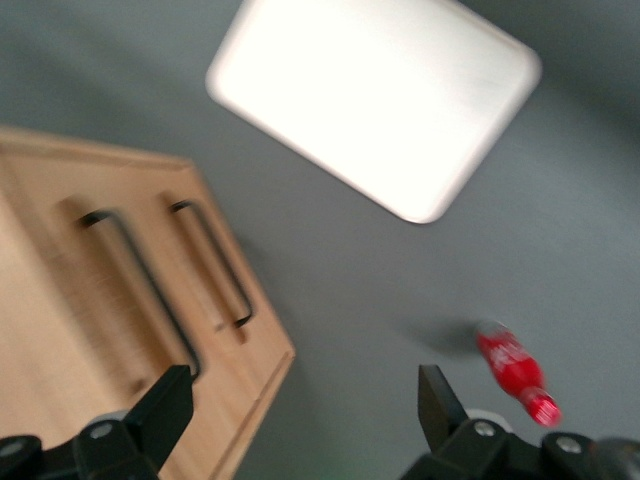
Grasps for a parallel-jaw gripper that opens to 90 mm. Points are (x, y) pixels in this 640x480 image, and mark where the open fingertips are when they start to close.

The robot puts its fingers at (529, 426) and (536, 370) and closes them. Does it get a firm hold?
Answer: Yes

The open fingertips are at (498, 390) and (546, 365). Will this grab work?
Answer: No

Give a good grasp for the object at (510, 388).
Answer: [[511, 406], [553, 383]]

